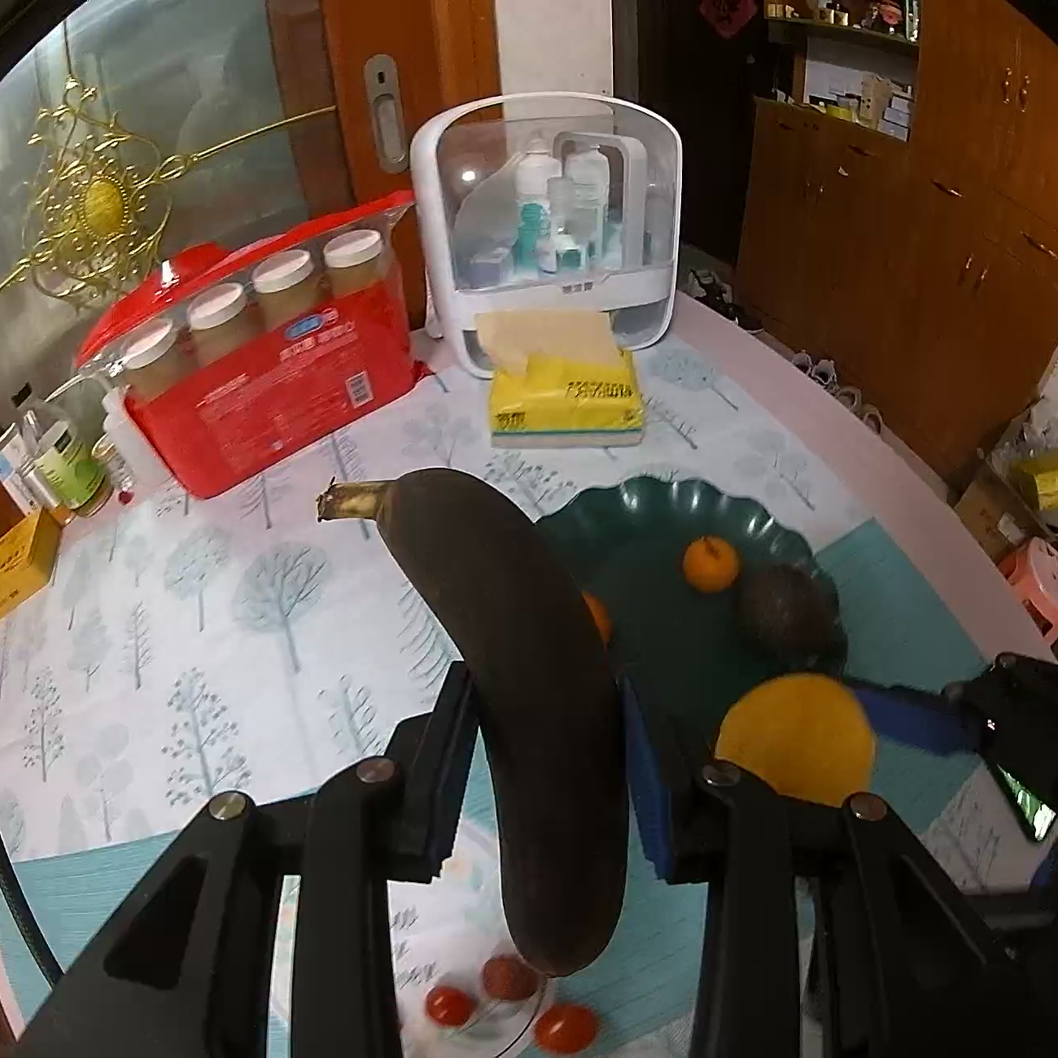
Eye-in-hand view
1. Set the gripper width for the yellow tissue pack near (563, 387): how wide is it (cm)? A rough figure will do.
13 cm
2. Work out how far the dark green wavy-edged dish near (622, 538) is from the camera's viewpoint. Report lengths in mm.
368 mm
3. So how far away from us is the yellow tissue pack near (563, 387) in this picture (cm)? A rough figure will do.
40 cm
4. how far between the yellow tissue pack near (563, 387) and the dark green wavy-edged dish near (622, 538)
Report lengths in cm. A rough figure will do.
14 cm
